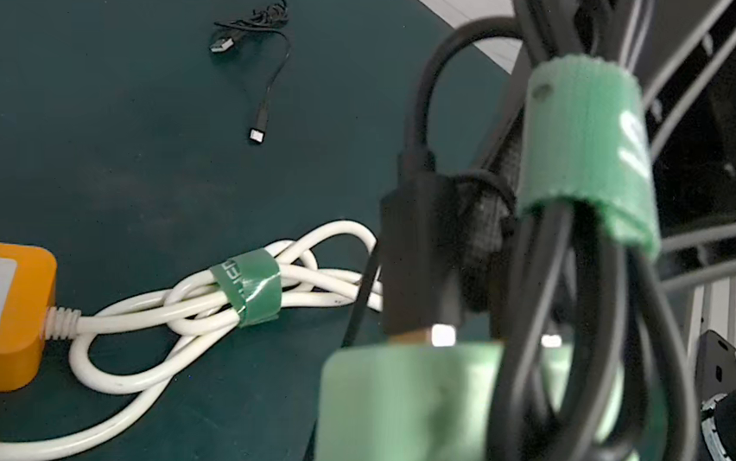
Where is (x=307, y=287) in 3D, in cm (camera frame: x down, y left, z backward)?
(2.8, 3.0, -34.7)

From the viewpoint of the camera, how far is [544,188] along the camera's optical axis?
0.229ft

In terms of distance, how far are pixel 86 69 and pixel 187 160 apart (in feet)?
0.277

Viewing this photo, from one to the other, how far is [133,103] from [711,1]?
0.372m

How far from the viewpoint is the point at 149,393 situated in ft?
0.972

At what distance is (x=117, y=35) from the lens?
16.71 inches

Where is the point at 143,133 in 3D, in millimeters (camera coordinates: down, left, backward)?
(-58, 132, -386)

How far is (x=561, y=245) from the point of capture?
0.225 feet

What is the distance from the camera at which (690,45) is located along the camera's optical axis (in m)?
0.088

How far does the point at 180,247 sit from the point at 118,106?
0.103 m

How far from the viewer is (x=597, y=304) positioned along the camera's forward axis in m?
0.068

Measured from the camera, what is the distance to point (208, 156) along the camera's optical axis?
15.51 inches

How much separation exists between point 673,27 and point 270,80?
0.391m

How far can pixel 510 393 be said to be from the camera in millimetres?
66

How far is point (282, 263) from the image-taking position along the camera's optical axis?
337 millimetres

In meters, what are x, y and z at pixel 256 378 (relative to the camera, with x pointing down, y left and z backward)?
(0.069, 0.053, -0.325)

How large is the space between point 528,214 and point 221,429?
0.263 metres
